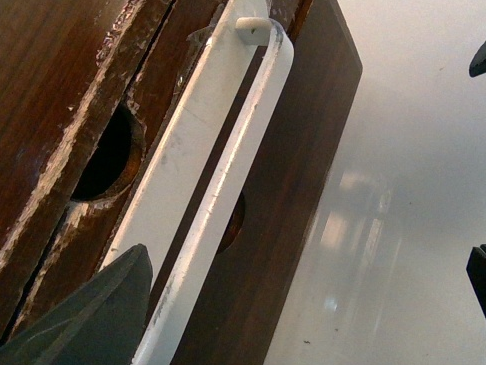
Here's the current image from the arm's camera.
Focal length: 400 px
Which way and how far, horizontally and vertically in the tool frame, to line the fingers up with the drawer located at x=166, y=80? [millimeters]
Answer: left: 52, up: 20
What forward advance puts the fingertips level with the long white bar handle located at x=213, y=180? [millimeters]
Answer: 57
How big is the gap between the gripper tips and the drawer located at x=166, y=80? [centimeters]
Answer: 10.3
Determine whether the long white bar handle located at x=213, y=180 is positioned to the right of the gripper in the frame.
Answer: Nope
